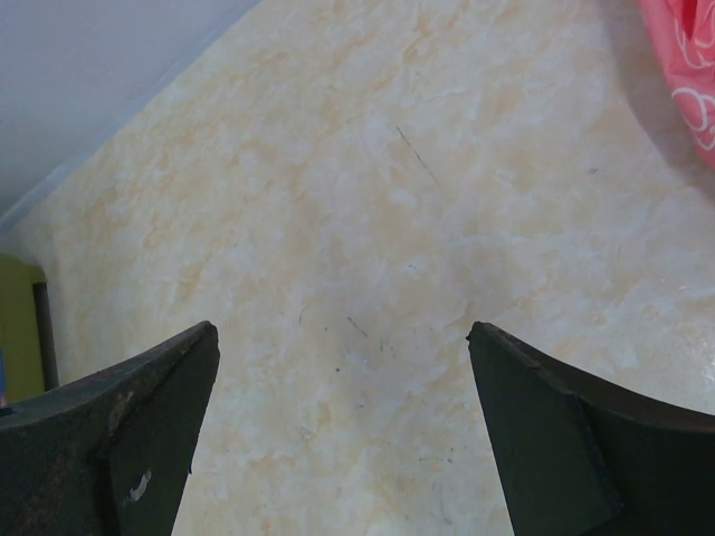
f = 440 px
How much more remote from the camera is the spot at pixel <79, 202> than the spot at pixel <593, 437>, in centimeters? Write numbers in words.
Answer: fifty-one centimetres
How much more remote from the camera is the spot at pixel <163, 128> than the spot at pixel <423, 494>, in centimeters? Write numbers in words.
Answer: twenty-one centimetres
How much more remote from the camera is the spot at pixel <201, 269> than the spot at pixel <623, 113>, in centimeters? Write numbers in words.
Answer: seventeen centimetres
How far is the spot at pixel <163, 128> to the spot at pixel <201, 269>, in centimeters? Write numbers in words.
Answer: nineteen centimetres
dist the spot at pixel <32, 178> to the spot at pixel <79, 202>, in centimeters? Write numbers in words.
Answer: ten centimetres
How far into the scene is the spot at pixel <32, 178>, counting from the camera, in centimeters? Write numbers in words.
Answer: sixty-one centimetres
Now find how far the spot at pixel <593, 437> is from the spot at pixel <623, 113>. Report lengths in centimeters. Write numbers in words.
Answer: twenty-eight centimetres
